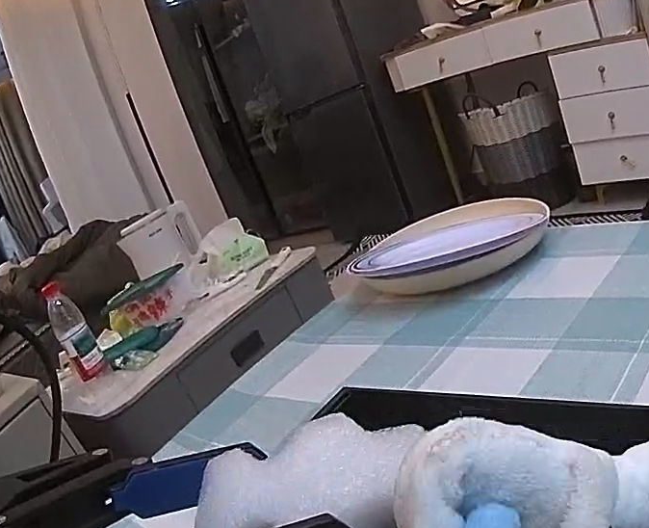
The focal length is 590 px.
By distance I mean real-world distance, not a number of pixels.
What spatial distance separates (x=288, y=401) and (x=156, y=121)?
129.30 inches

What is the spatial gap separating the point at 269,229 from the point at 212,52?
1.035m

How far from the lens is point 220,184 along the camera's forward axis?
3.403m

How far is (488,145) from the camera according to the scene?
2077 mm

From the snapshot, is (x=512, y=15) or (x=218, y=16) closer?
(x=512, y=15)

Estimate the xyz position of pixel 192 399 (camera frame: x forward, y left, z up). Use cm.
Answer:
(102.6, 24.3, -22.6)

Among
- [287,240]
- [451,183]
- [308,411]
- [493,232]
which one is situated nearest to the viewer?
[308,411]

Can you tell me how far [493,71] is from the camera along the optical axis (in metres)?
2.316

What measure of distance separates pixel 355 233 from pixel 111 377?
67.39 inches

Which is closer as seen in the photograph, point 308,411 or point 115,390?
point 308,411

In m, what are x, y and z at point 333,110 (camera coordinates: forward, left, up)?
(2.447, -0.010, 0.644)

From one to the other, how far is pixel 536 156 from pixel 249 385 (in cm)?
177.9

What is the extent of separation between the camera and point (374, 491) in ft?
0.513

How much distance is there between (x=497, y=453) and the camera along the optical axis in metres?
0.097

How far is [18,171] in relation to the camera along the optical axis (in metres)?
4.248

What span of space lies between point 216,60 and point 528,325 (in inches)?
112.57

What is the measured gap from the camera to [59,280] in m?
1.982

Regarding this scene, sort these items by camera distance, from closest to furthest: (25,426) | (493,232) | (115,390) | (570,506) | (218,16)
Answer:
1. (570,506)
2. (493,232)
3. (25,426)
4. (115,390)
5. (218,16)

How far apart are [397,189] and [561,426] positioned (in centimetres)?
224.9

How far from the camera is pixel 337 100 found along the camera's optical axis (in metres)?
2.406

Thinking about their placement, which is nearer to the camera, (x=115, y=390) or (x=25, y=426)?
(x=25, y=426)

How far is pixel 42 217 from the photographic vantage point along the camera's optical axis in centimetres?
419.0

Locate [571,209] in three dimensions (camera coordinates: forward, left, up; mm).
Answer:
(1967, -855, 214)
